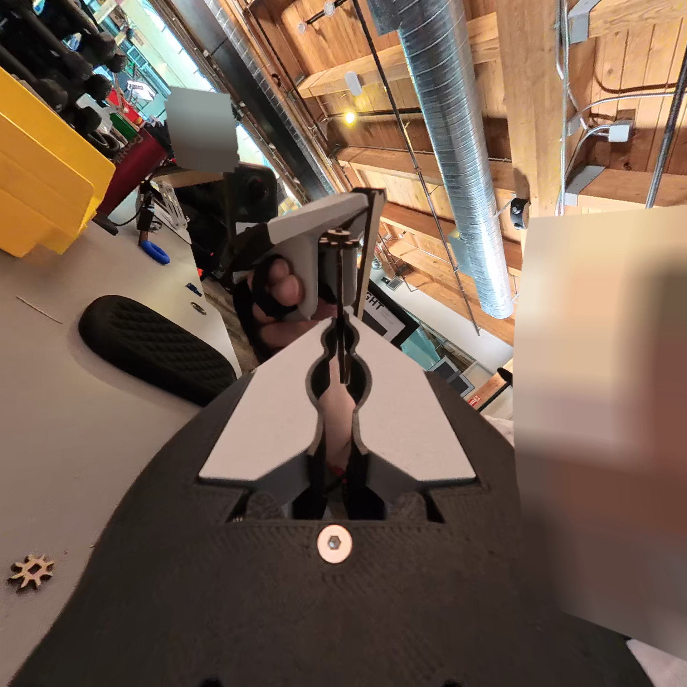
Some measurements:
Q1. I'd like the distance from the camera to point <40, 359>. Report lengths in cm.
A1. Its depth is about 21.1 cm.

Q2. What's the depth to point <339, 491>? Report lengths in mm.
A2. Looks like 323 mm.

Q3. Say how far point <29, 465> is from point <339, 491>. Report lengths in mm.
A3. That's roughly 255 mm.

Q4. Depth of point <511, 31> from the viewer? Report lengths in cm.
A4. Around 178.9 cm.

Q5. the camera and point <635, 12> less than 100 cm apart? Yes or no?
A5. no

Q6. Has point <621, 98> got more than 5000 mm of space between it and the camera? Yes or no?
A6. no

